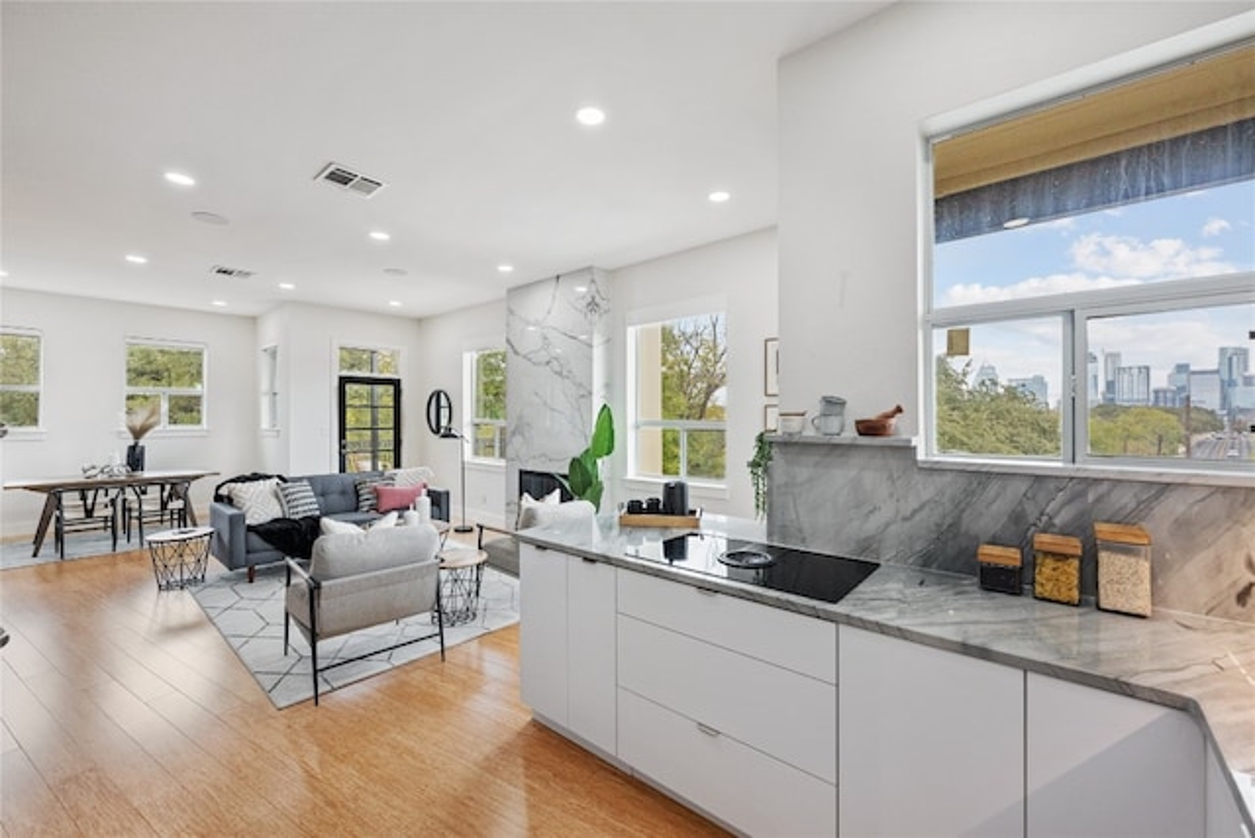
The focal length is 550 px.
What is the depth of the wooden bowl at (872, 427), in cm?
194.6
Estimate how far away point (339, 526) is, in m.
3.182
